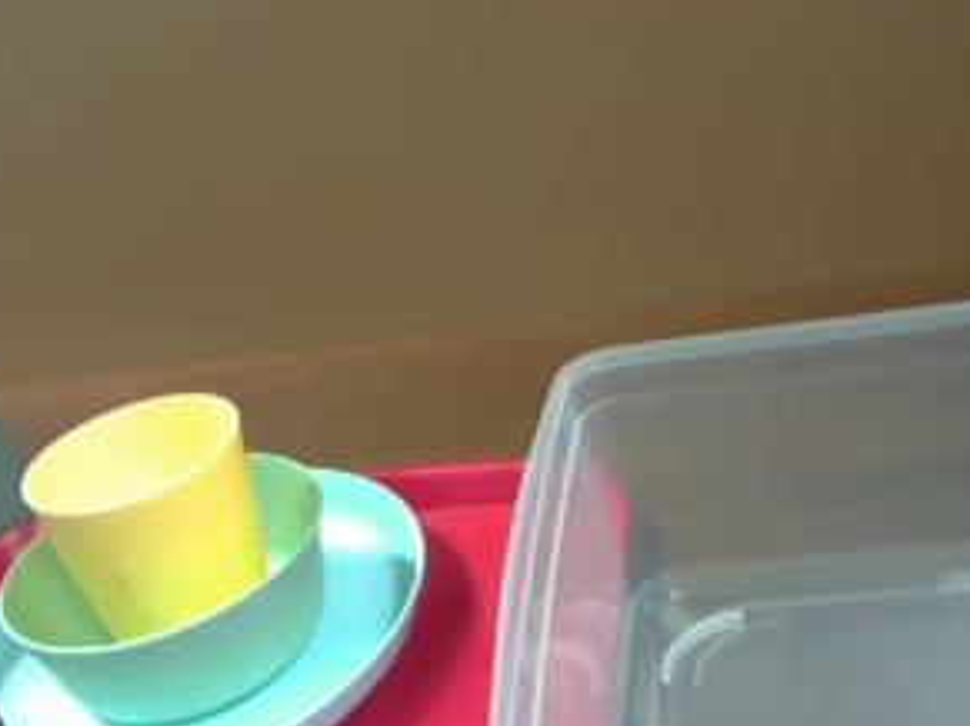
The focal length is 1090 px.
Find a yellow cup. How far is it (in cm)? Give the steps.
Pixel: (141, 487)
Endpoints: (58, 553), (249, 476)
Span in pixels = sqrt((249 - 58)**2 + (553 - 476)**2) = 206 px
Real span ~ 6.5 cm
Distance from the camera = focal length * real span / span in pixels = 1090 * 6.5 / 206 = 34.4 cm
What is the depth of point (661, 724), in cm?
33.5
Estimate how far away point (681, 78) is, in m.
0.568
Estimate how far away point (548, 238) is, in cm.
61.9
